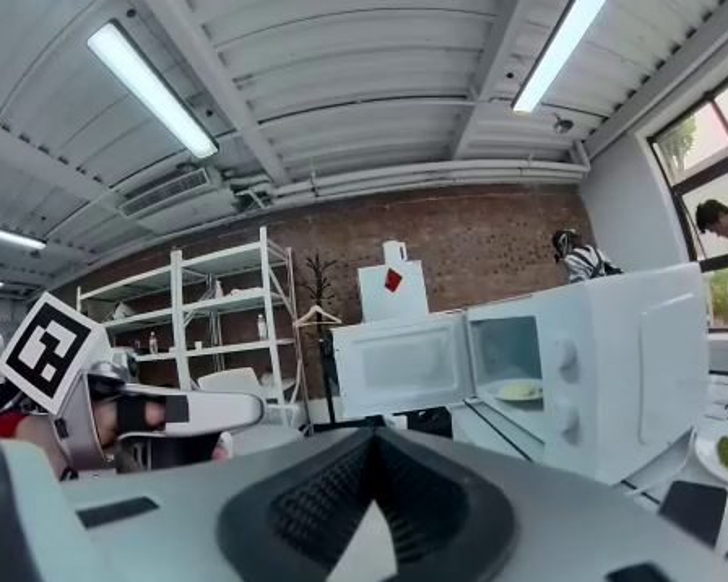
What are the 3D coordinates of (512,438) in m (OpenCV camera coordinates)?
(0.259, 0.255, 0.343)

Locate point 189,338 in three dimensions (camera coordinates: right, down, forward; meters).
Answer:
(-1.950, 0.511, 2.381)

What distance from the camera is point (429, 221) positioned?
244.8 cm

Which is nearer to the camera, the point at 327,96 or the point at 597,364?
the point at 597,364

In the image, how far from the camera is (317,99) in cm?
165.6

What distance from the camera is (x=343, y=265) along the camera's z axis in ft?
8.036

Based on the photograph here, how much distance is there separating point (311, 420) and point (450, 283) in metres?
1.923

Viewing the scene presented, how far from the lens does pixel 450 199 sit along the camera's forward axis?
247.2 centimetres

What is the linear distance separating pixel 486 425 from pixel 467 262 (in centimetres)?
215.2

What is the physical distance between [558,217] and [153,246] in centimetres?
503.3

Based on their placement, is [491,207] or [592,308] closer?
[592,308]

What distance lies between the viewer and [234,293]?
1.910 meters

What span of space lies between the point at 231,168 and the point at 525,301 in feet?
9.093

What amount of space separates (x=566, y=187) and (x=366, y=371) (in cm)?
340.7

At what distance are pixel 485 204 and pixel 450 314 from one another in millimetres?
2383

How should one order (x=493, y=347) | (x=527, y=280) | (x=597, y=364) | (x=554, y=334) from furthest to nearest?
(x=527, y=280) > (x=493, y=347) > (x=554, y=334) > (x=597, y=364)

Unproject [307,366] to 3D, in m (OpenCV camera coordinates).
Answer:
(-0.551, 0.733, 2.293)

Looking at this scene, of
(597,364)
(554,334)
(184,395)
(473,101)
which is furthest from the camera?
(473,101)

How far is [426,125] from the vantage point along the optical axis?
2035 mm

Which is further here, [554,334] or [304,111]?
[304,111]

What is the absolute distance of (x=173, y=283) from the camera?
190.3 cm

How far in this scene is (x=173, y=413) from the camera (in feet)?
0.433

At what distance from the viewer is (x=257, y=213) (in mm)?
2549
